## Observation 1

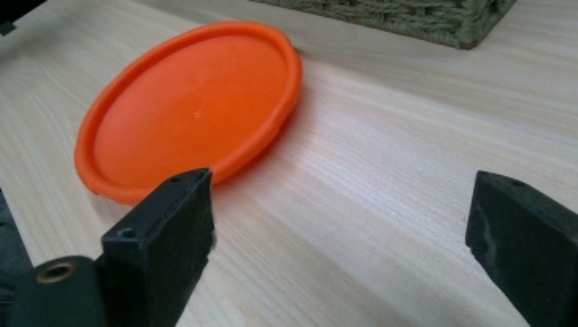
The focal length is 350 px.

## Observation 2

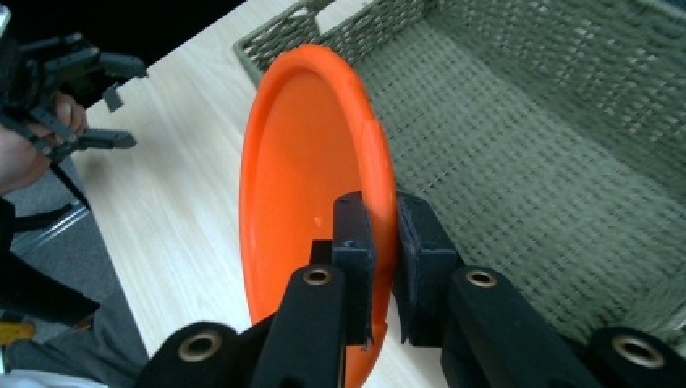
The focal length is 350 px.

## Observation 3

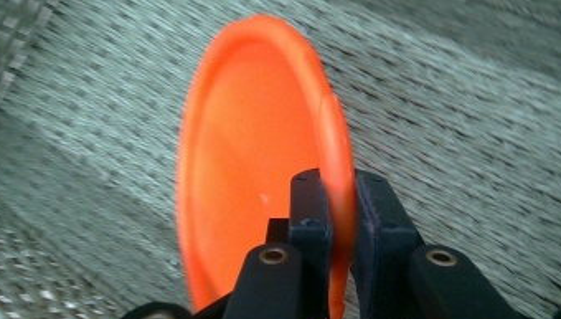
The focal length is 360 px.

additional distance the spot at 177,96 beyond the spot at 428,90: 4.7 cm
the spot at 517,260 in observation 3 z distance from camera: 16.3 cm
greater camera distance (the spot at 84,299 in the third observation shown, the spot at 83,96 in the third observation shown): the spot at 83,96 in the third observation shown
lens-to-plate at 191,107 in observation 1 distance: 23.2 cm
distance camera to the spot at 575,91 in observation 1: 14.8 cm
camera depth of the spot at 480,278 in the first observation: 12.1 cm
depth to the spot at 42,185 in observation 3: 25.5 cm
